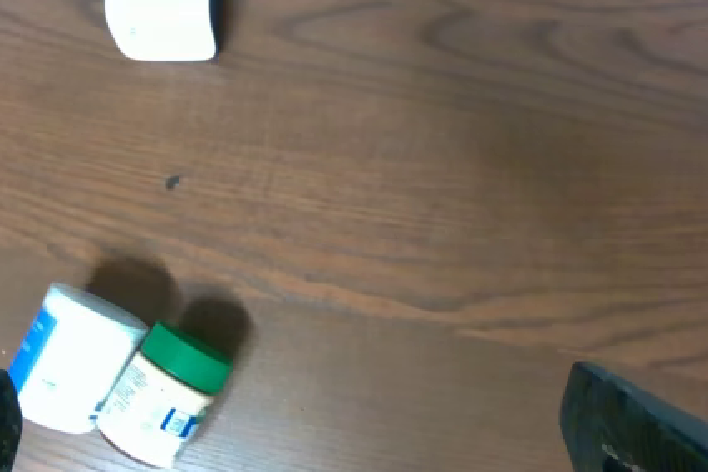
Question: Measure the width of the green lid at (173,351) from the image.
Answer: 2.8cm.

Question: Give me the longest visible dimension of the green lid at (173,351).
Answer: 6.4cm.

Question: Give me the depth of the green lid at (173,351).
Answer: 37.9cm.

